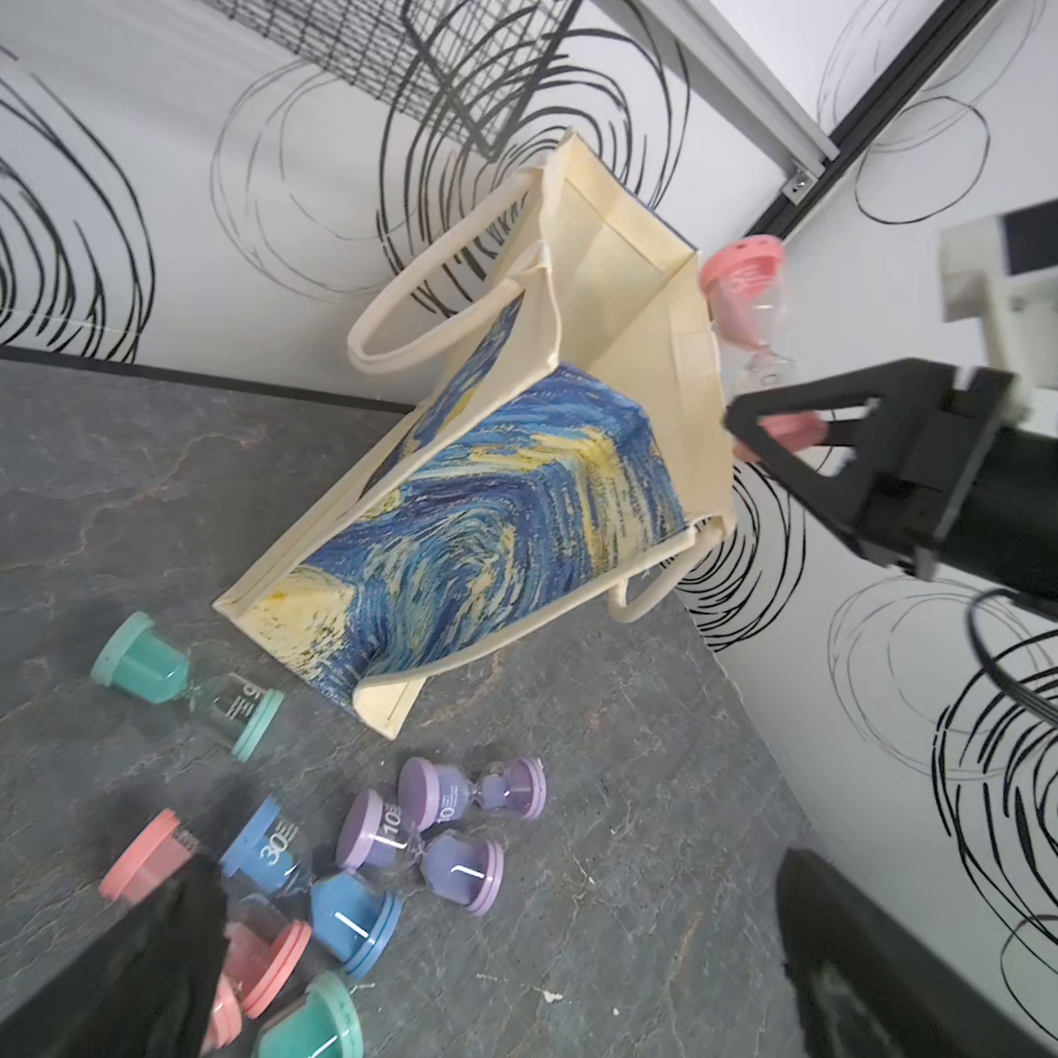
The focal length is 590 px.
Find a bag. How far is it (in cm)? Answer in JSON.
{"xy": [547, 479], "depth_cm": 33.7}
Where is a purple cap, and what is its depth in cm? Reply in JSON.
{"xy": [360, 828], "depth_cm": 35.6}
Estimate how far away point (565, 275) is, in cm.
54.7
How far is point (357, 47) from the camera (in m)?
0.425
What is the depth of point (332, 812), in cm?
38.9
